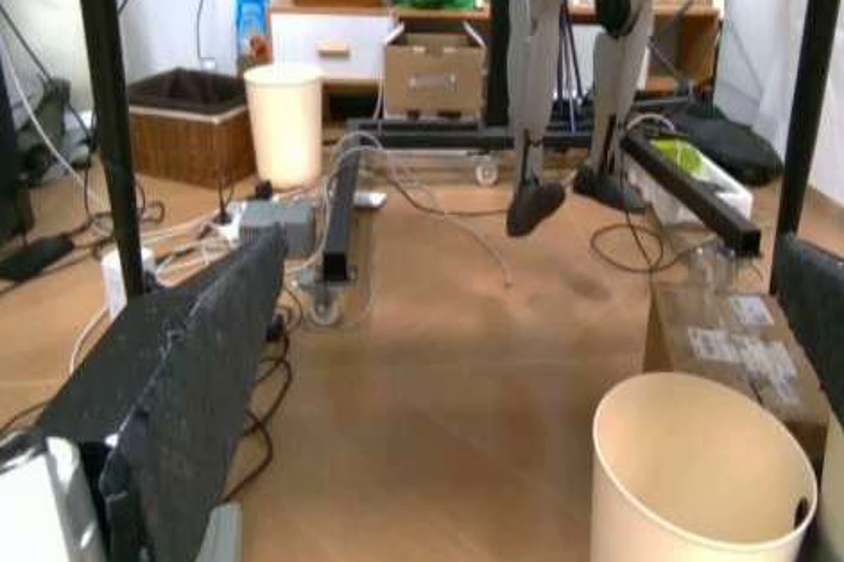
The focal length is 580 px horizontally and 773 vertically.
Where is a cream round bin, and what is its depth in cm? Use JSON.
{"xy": [701, 494], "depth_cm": 71.8}
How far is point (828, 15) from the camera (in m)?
0.915
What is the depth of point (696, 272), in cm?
145.9
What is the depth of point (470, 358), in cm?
119.4
